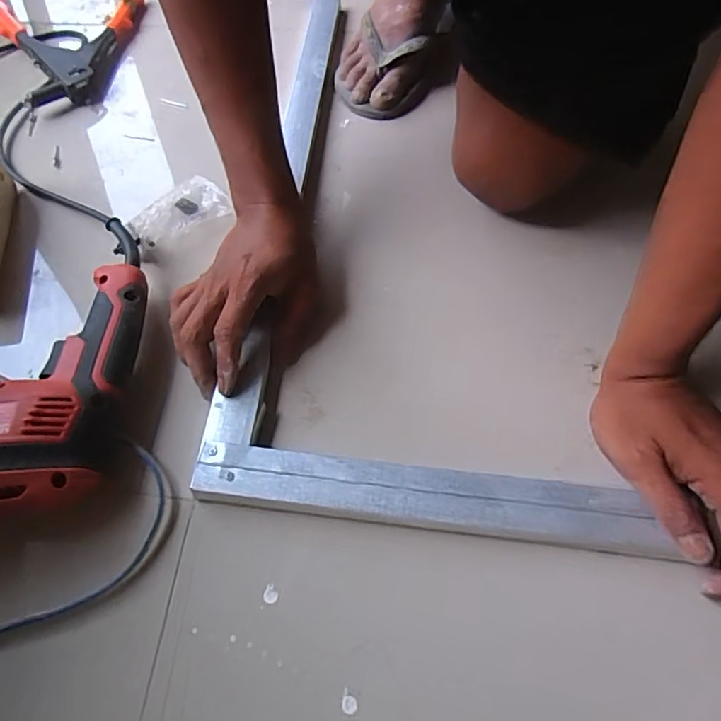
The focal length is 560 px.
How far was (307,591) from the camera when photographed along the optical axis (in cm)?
37.4

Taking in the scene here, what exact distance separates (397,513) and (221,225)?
31.0cm

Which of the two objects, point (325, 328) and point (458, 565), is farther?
point (325, 328)

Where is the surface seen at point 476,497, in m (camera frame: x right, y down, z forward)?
(0.072, 0.084, 0.383)

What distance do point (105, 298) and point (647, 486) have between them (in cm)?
39.3

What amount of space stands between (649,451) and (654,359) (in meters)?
0.061

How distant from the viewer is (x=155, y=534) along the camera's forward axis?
0.373 m

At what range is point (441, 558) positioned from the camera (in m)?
0.391

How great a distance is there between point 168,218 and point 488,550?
0.387 m

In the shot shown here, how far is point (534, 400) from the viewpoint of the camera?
1.468 ft

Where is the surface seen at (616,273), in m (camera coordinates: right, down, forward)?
(0.211, -0.076, 0.487)

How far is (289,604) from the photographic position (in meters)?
0.370

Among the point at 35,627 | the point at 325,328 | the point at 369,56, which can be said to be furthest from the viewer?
the point at 369,56

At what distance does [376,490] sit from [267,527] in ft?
0.251

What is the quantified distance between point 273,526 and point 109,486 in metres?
0.111

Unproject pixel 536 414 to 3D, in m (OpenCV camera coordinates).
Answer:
(0.128, 0.037, 0.441)

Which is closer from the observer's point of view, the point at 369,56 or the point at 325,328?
the point at 325,328

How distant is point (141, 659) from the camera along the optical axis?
0.347 m

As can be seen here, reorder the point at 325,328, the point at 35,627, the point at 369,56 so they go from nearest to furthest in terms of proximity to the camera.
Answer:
1. the point at 35,627
2. the point at 325,328
3. the point at 369,56

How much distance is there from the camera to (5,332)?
478 mm

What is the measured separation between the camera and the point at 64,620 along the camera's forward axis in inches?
13.86

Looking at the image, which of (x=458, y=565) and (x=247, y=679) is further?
(x=458, y=565)

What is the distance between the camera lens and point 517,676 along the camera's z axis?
369 mm
